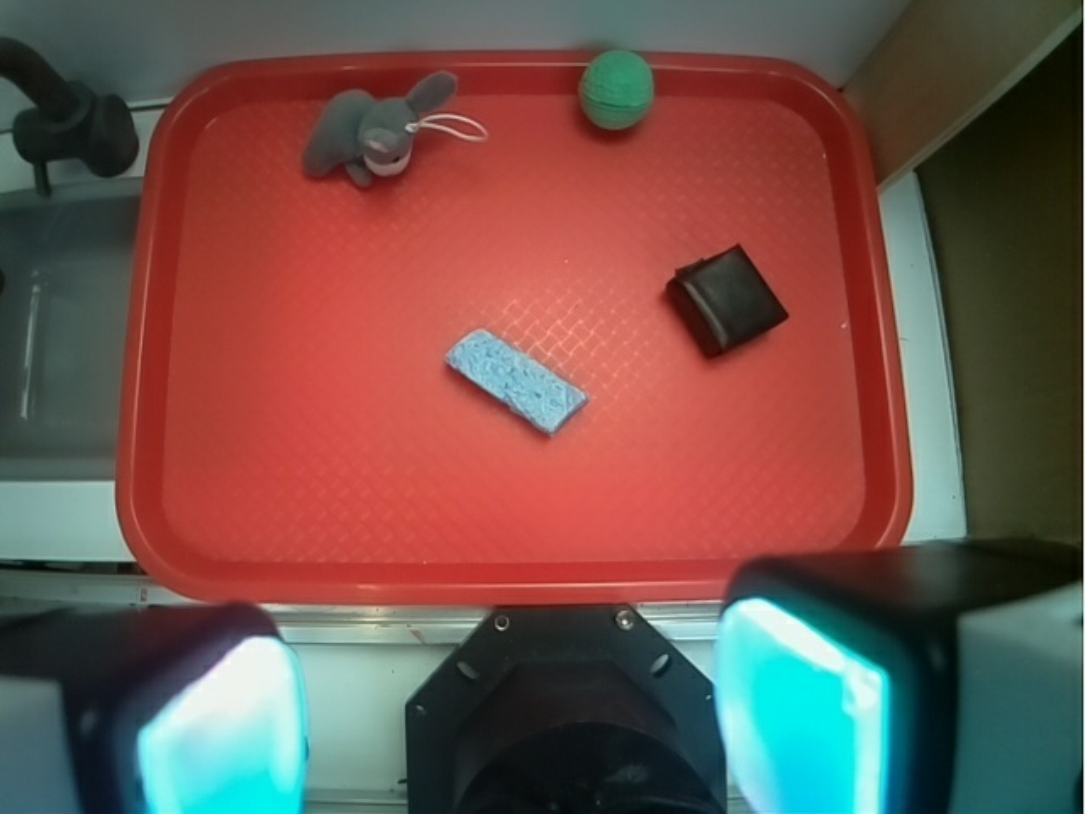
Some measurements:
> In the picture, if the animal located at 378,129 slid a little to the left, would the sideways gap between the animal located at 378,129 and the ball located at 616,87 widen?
yes
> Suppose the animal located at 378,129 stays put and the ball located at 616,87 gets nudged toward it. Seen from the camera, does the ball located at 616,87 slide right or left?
left
